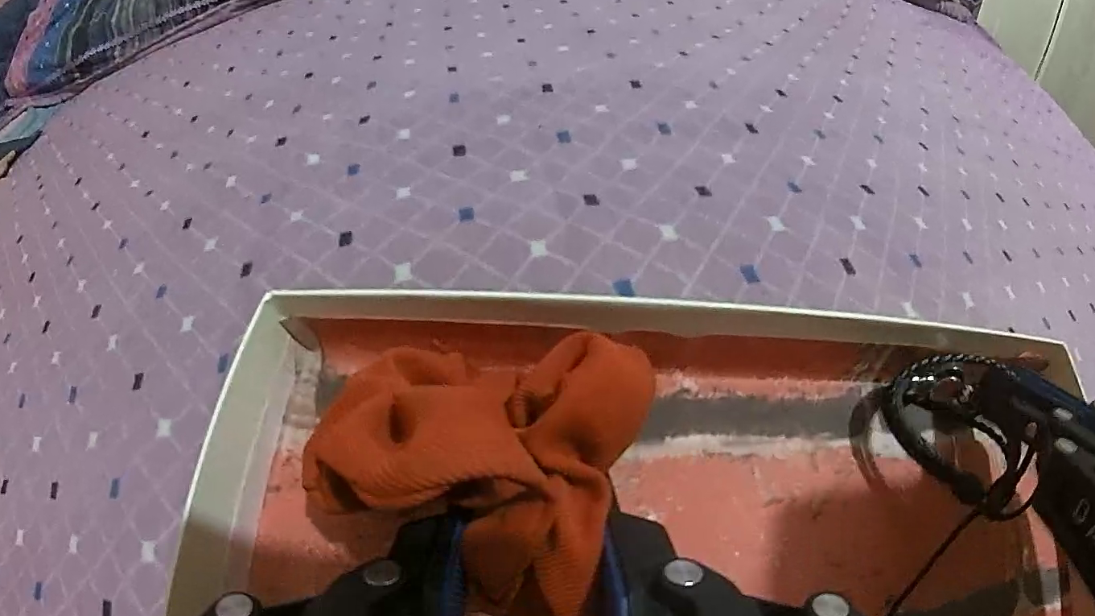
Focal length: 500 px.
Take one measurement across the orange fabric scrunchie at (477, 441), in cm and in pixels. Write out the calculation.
Physical size ~ 6.0 cm
Edge pixels: (336, 395), (613, 499)
Size in pixels = sqrt((613 - 336)**2 + (499 - 395)**2) = 296 px
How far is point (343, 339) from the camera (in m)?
0.156
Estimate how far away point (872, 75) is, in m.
0.308
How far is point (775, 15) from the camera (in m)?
0.374
